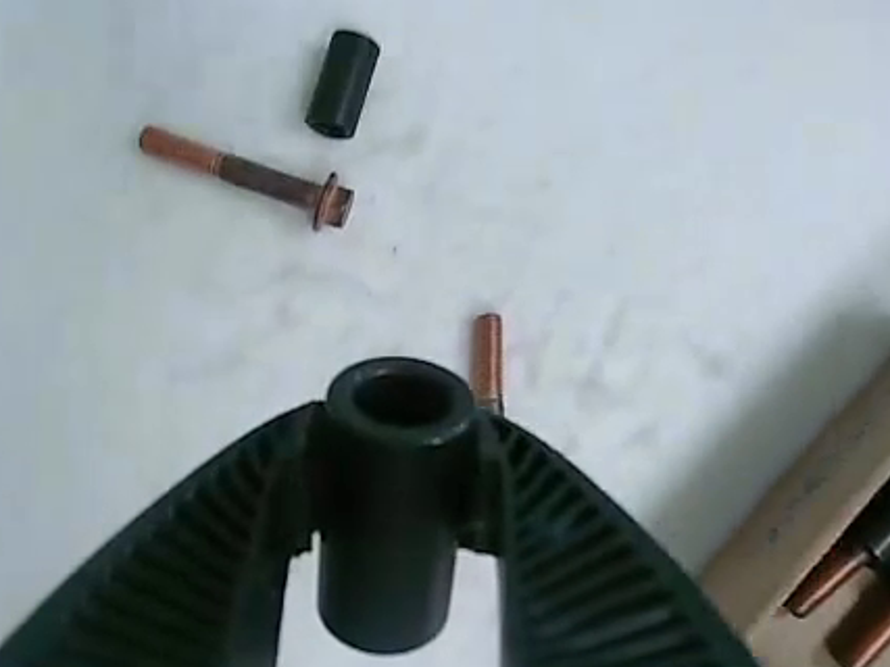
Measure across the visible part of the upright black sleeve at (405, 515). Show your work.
Real size ≈ 4.1 cm
Edge pixels: (405, 359), (405, 651)
Size in the image = 651 - 359 = 292 px
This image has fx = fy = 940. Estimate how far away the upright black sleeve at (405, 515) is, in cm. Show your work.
Distance from the camera = focal length × real size / size in the image = 940 × 4.1 / 292 = 13.2 cm
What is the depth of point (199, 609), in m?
0.092
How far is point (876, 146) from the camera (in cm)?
35.8
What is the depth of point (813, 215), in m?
0.350
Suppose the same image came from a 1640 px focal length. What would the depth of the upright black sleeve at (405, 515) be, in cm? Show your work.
Distance from the camera = focal length × real size / size in the image = 1640 × 4.1 / 292 = 23.0 cm
